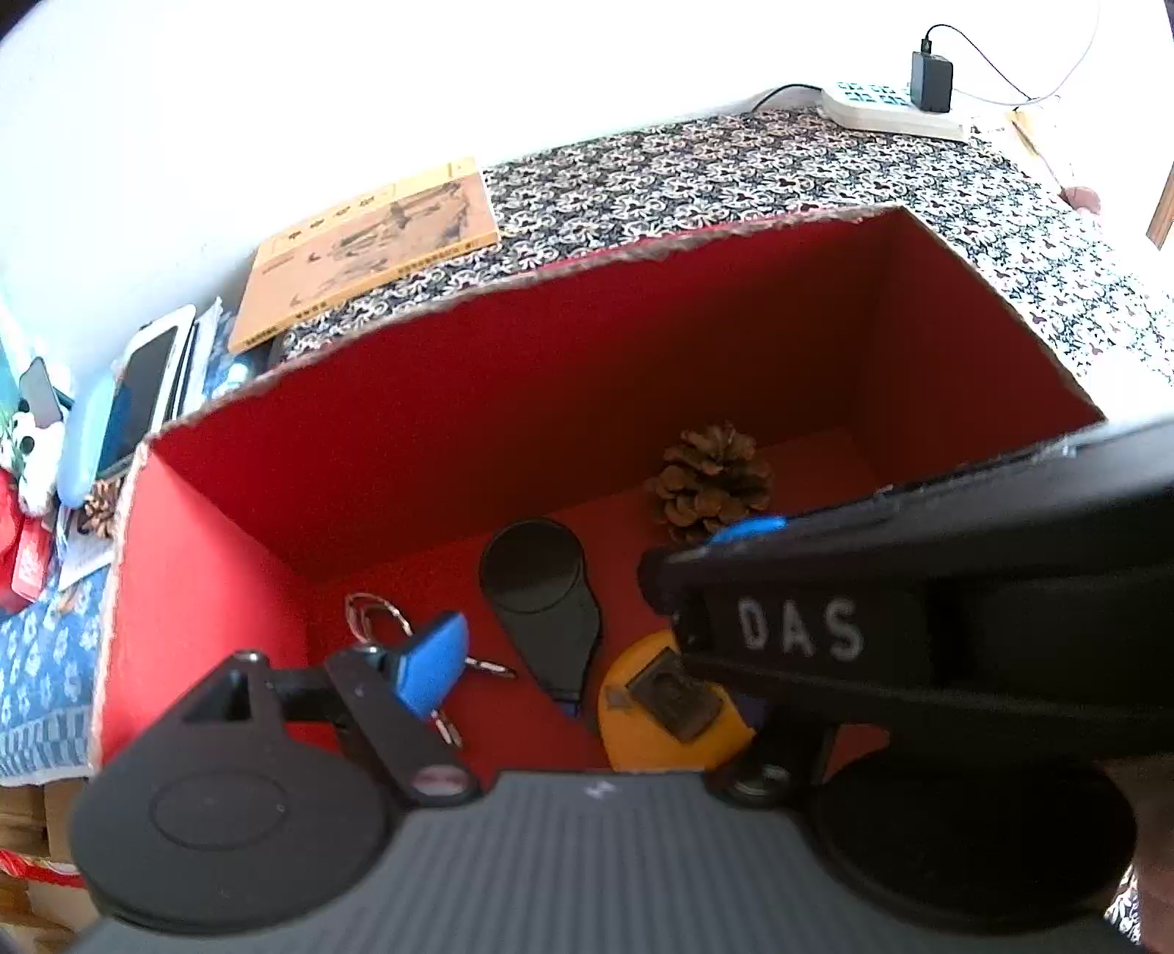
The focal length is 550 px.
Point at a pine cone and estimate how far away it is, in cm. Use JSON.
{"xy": [711, 485], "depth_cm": 20.6}
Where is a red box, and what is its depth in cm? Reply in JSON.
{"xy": [841, 336], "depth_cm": 19.6}
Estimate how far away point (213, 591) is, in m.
0.163
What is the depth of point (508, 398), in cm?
18.2
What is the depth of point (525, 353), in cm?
16.9
